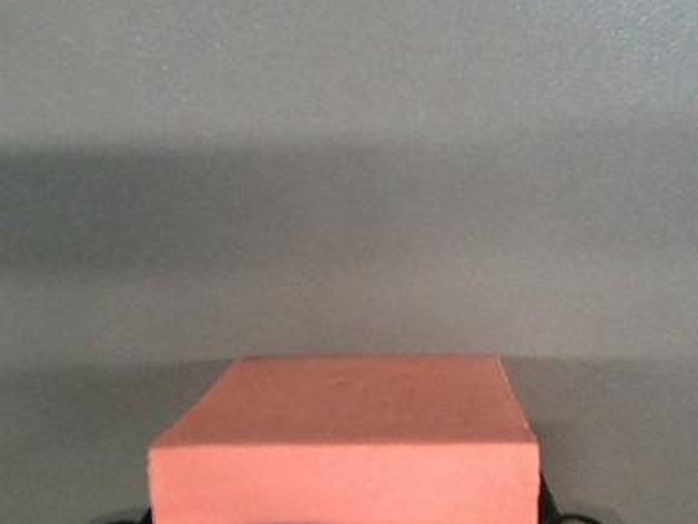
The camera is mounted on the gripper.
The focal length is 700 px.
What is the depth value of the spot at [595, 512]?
17.2 centimeters.
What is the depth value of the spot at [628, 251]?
15.5 centimeters.
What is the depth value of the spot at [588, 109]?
14.8 centimeters.
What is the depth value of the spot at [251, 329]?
17.2 centimeters.
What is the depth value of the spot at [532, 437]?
11.2 centimeters.
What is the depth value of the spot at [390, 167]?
15.7 centimeters.
